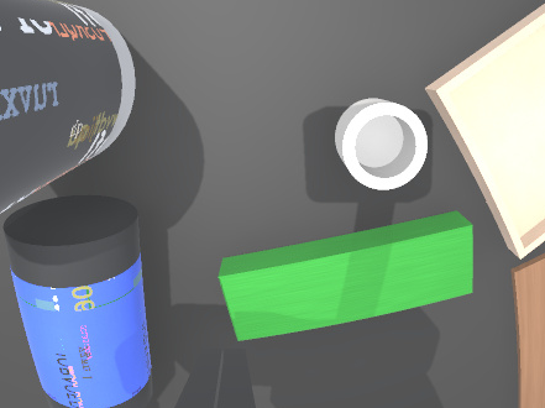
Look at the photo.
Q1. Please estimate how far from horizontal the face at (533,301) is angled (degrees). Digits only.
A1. 0

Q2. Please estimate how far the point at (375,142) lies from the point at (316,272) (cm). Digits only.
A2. 5.3

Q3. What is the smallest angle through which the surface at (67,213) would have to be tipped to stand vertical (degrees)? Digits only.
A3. 0

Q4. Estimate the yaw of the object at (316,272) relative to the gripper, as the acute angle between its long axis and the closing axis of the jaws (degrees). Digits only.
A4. 13

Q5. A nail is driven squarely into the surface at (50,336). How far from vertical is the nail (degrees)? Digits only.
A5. 5

